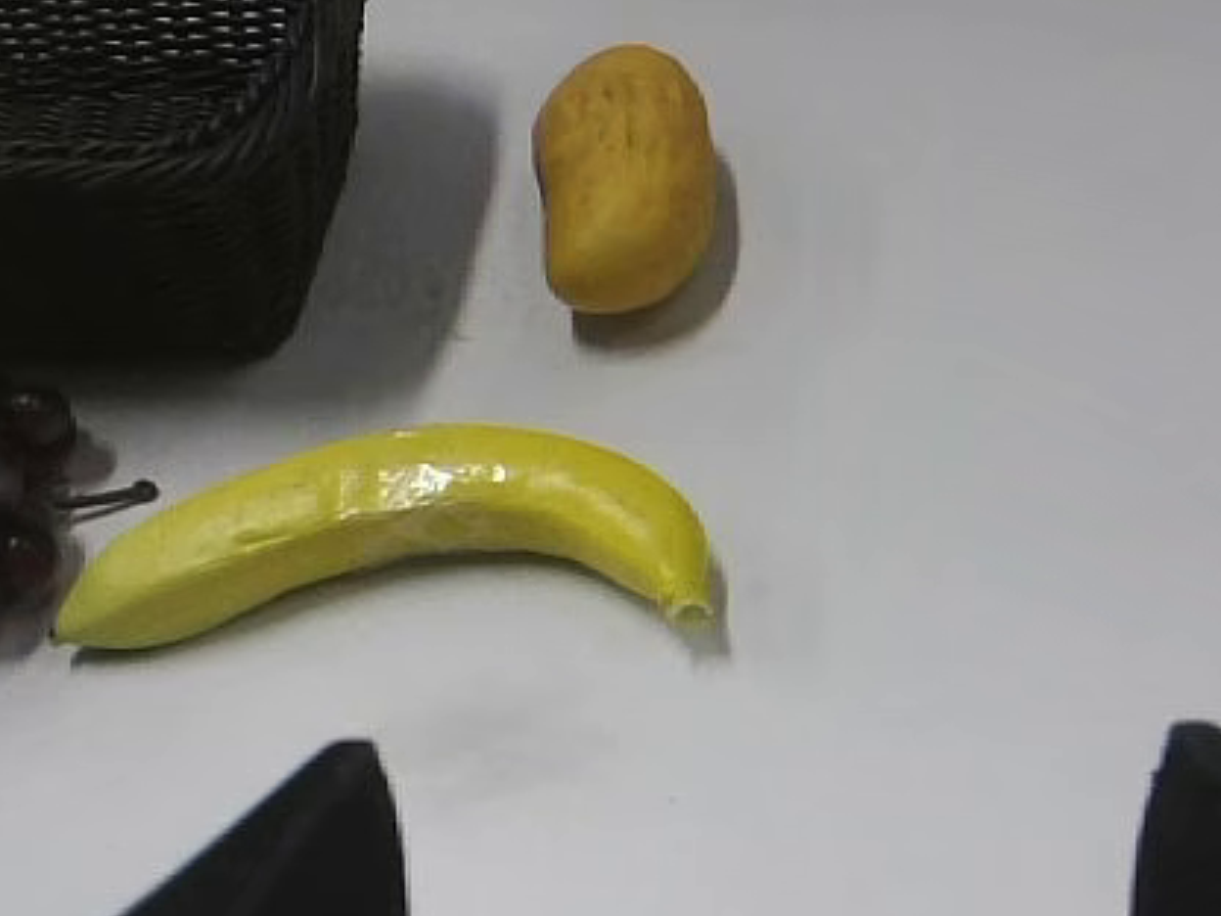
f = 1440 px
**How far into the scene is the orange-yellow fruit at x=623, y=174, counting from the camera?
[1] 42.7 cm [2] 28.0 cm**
1

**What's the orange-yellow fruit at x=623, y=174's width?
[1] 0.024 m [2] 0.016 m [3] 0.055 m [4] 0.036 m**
3

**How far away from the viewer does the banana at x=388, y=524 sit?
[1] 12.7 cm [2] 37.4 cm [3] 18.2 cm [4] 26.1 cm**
2

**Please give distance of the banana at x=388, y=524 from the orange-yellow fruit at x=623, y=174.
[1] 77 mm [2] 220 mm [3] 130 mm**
3

